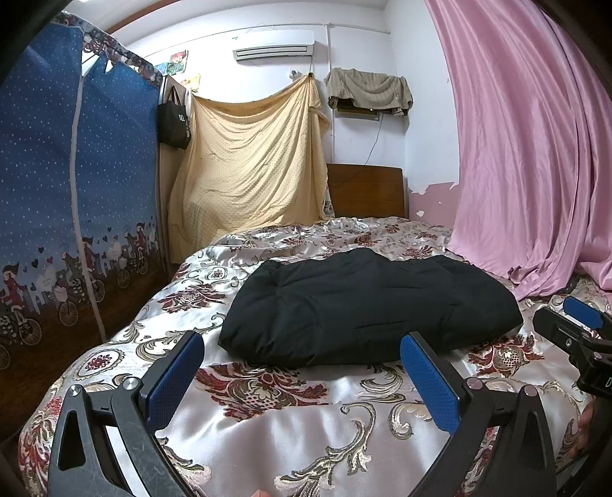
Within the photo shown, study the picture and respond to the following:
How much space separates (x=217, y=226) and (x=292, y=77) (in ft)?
5.24

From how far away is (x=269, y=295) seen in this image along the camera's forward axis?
1.237ft

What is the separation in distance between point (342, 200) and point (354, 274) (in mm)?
1674

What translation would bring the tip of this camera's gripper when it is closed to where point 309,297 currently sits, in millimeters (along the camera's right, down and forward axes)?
(10, 14, 231)

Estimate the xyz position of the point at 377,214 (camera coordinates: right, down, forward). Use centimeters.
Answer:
(66.3, -45.3, 197.7)

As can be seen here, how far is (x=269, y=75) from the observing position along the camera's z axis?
167.1 cm

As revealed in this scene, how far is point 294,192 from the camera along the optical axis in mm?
1572

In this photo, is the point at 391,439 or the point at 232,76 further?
the point at 232,76

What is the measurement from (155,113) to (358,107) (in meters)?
1.63

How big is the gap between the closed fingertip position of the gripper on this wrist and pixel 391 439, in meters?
0.12

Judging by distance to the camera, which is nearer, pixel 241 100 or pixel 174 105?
pixel 174 105

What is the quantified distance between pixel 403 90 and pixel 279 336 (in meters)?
2.34

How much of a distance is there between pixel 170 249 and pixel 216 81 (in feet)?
5.63

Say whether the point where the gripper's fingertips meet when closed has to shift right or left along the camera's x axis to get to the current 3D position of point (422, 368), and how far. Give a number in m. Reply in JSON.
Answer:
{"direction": "right", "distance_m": 0.052}

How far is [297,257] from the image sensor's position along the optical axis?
0.84 meters

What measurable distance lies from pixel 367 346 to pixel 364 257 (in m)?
0.21

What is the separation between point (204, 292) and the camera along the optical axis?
0.48m

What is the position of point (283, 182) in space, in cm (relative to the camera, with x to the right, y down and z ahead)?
(-13.5, -59.1, 158.7)

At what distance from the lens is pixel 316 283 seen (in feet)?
1.27

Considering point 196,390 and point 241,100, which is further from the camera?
point 241,100

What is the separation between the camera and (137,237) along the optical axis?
3.136 ft

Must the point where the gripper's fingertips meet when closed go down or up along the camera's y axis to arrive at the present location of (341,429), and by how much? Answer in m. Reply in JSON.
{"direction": "down", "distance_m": 0.090}

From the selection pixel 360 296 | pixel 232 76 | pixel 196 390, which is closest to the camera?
pixel 196 390

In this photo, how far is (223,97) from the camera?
1719mm

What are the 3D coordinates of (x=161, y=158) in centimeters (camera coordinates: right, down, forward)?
(-95.3, -72.1, 125.7)

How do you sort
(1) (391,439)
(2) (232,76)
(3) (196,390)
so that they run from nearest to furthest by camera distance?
(1) (391,439) < (3) (196,390) < (2) (232,76)

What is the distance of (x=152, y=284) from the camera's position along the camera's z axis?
43.30 inches
